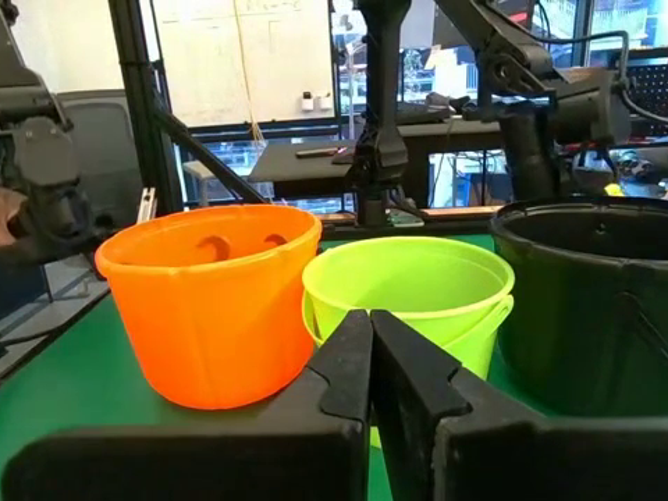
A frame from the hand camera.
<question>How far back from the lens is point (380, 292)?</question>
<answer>approx. 397 millimetres</answer>
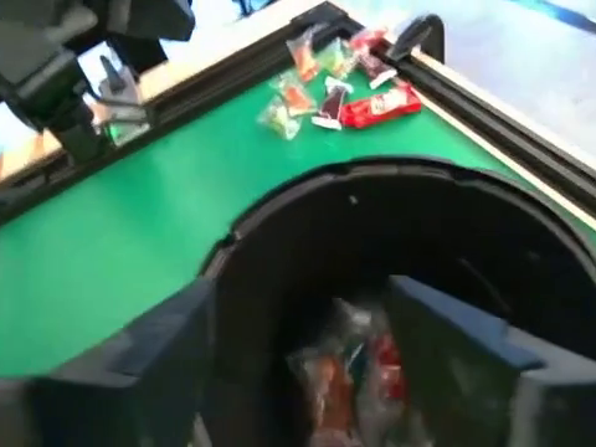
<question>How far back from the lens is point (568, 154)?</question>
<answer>approx. 333 millimetres</answer>
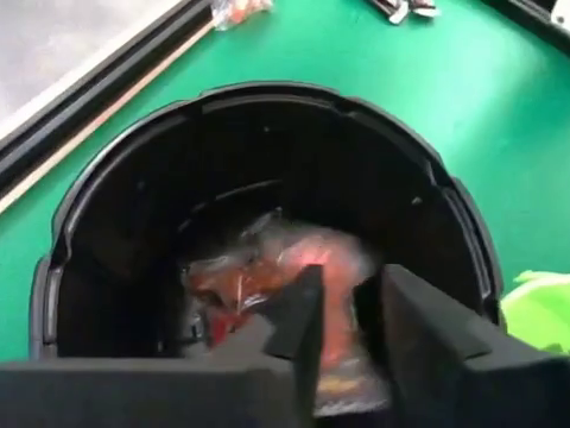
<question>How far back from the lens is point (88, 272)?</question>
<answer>approx. 159 millimetres</answer>
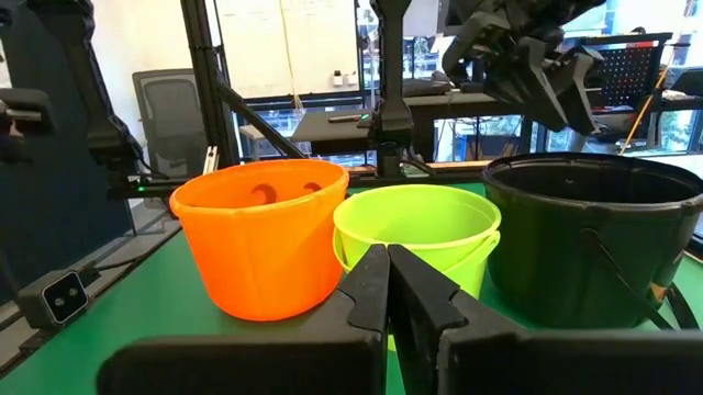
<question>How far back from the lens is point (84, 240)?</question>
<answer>approx. 2350 millimetres</answer>
